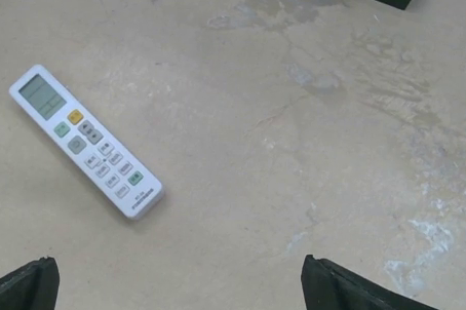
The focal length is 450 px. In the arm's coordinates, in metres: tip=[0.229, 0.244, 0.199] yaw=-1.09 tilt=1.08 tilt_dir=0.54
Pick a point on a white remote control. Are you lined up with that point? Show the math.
White remote control: at (118, 173)
Where the gripper would land if it went straight down: (208, 283)
Gap right in the picture: about -0.064 m
Gap up in the picture: about 0.078 m
Picture right, in the arm's axes = (cos(yaw), sin(yaw)) = (cos(-1.09), sin(-1.09)) = (0.462, -0.887)
Picture up, in the arm's axes = (-sin(yaw), cos(yaw)) = (0.887, 0.462)
Move = gap right * picture right + gap up * picture up = -0.064 * (0.462, -0.887) + 0.078 * (0.887, 0.462) = (0.040, 0.093) m
Target = tip + move = (0.229, 0.244) + (0.040, 0.093) = (0.269, 0.337) m
Length of the move = sqrt(0.040^2 + 0.093^2) = 0.101 m
Lined up (within 0.02 m)? 0.101 >= 0.02, so no
